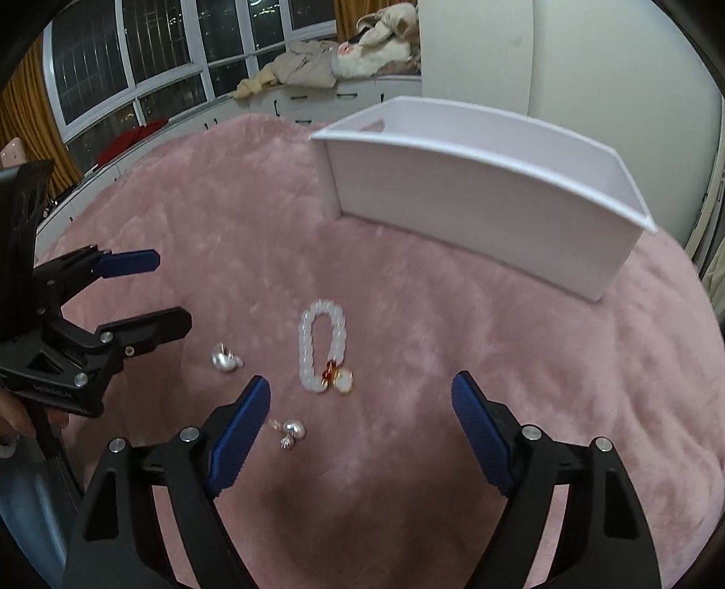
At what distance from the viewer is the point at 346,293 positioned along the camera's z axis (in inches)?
8.74

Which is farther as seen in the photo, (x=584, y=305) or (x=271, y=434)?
(x=584, y=305)

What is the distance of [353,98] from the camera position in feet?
3.939

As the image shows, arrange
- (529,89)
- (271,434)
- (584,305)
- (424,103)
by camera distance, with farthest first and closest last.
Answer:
1. (529,89)
2. (424,103)
3. (584,305)
4. (271,434)

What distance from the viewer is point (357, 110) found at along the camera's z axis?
49.26 inches

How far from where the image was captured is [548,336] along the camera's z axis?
170mm

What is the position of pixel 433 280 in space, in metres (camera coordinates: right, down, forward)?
(0.057, -0.017, 0.214)

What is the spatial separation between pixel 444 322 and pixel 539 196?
0.373 ft

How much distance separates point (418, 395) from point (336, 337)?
0.072 metres

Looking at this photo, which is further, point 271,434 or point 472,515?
point 271,434

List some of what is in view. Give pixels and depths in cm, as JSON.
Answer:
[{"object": "pendant", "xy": [225, 360], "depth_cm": 19.4}, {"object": "earring", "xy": [290, 431], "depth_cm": 15.6}]

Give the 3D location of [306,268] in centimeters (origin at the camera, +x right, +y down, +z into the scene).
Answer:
(-5.0, -3.0, 24.8)

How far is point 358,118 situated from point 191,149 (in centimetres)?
44.8

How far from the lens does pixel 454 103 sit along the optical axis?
265mm

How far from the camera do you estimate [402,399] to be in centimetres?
16.4

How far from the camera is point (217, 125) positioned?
1.743 feet

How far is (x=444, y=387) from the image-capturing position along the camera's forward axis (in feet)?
0.535

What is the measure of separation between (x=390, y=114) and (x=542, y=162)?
19.8cm
